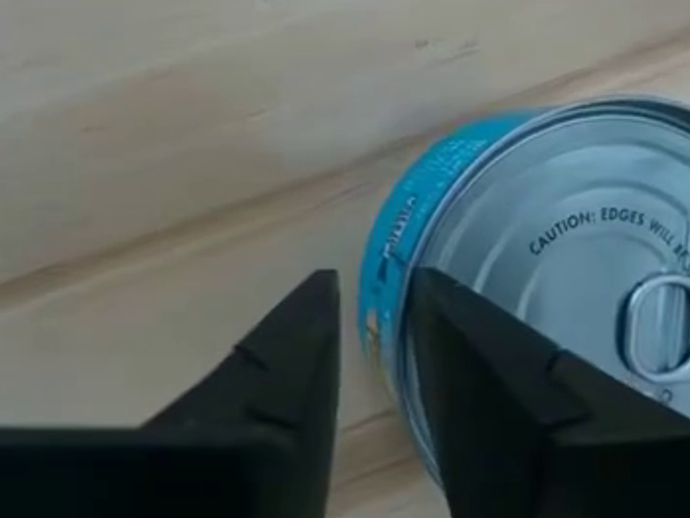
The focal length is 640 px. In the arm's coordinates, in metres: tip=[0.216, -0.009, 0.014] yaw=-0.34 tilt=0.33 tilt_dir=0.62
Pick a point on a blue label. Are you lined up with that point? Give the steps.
Blue label: pixel (430, 202)
Spot straight below the gripper: (359, 274)
Offset right in the picture ~ 0.010 m
Offset up in the picture ~ 0.015 m
Picture right, in the arm's axes = (cos(yaw), sin(yaw)) = (cos(-0.34), sin(-0.34)) = (0.943, -0.333)
Picture up, in the arm's axes = (-sin(yaw), cos(yaw)) = (0.333, 0.943)
Move = offset right * picture right + offset up * picture up = 0.010 * (0.943, -0.333) + 0.015 * (0.333, 0.943) = (0.014, 0.011) m
New position = tip + move = (0.216, -0.009) + (0.014, 0.011) = (0.230, 0.002) m
Distance to move = sqrt(0.014**2 + 0.011**2) = 0.018 m
Lined up (within 0.02 m)? 0.018 < 0.02, so yes
